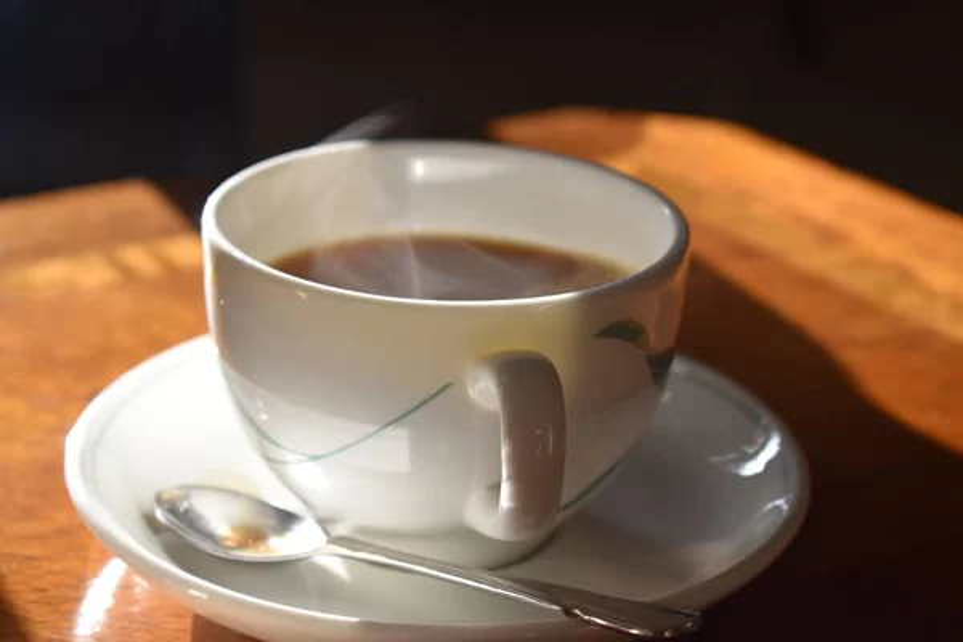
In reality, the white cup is 3 inches wide.
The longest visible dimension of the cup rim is 4 inches.
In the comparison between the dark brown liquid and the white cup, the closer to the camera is the white cup.
